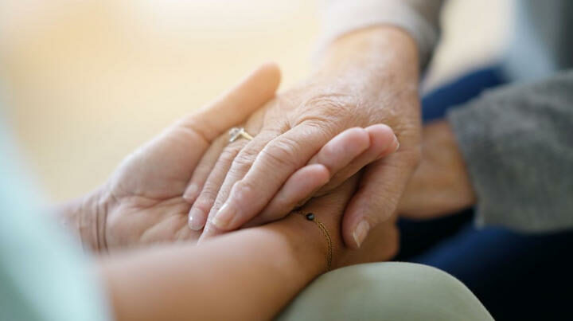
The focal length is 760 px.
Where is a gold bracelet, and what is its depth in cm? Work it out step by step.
Position in the image: (324, 232)
Opposite edges: (309, 212), (331, 266)
Apparent size = √((331 − 309)² + (266 − 212)²) = 58 px
Real size ≈ 3.6 cm
Distance = focal length × real size ÷ apparent size = 760 × 3.6 ÷ 58 = 47.2 cm
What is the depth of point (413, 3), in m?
0.673
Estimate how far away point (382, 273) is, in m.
0.400
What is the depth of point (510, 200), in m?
0.579
